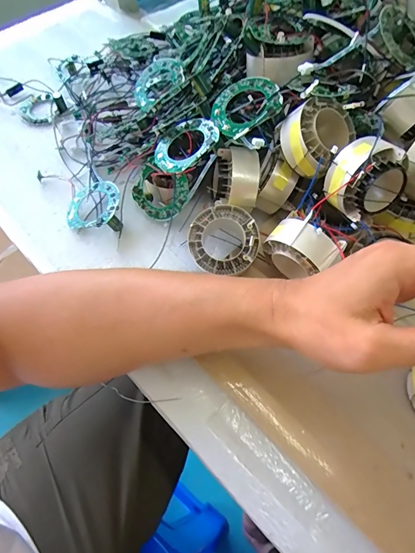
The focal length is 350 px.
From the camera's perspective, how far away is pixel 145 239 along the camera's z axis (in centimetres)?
37.9

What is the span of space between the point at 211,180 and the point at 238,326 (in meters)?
0.192

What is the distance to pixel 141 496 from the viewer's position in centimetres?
42.6

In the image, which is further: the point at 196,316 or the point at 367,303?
the point at 196,316

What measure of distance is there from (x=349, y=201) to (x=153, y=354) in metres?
0.208

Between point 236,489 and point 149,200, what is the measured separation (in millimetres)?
290

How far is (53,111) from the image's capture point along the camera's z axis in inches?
18.56

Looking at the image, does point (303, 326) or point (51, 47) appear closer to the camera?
point (303, 326)

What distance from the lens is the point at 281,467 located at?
0.885 ft

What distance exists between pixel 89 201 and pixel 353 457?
35.7 cm

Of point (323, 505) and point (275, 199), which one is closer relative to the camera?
point (323, 505)

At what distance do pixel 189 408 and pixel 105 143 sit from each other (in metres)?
0.316

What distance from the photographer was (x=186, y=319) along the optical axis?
249mm

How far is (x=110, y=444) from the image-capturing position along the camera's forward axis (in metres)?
0.425

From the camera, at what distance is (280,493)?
0.858ft

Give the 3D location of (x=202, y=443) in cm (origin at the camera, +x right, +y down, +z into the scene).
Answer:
(-0.4, 13.5, 28.3)

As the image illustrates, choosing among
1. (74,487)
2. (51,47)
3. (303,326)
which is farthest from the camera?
(51,47)

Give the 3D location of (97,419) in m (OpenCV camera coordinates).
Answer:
(-0.140, 0.182, 0.444)

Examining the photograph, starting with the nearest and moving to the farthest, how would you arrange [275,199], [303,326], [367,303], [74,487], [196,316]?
[367,303]
[303,326]
[196,316]
[275,199]
[74,487]

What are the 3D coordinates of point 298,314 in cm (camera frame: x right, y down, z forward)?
(5.7, 2.4, 21.7)

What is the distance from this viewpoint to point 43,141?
458 millimetres

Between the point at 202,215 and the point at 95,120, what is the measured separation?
0.706 ft

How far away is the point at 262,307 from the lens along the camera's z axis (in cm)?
23.2
